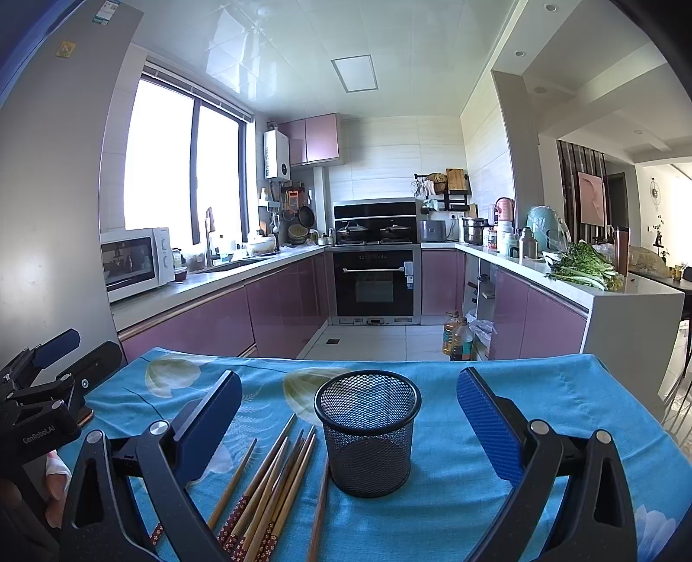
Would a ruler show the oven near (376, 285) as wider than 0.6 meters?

yes

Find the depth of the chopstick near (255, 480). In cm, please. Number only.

20.3

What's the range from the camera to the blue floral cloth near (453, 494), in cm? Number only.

17.7

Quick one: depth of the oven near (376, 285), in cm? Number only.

243.4

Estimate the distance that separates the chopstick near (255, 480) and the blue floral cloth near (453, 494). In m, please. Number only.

0.186

